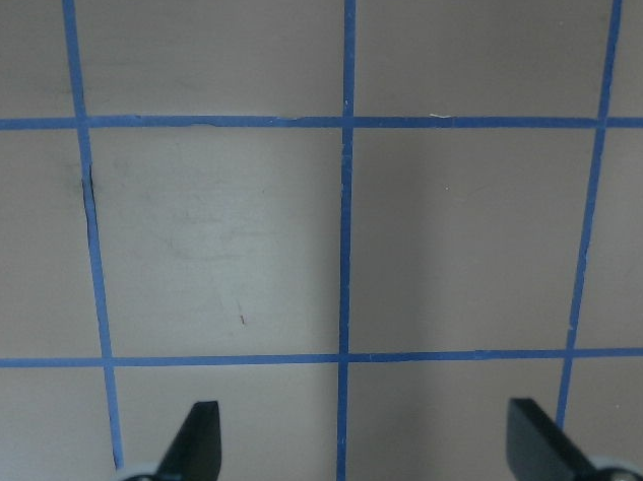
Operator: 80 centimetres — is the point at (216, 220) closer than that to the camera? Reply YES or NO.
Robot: YES
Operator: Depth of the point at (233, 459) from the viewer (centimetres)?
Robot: 51.2 centimetres
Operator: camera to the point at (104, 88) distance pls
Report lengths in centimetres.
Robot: 41.8 centimetres
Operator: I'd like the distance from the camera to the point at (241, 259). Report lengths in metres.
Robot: 0.460 metres
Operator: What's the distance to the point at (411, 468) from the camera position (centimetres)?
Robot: 52.3 centimetres
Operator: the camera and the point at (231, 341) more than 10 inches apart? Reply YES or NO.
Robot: YES
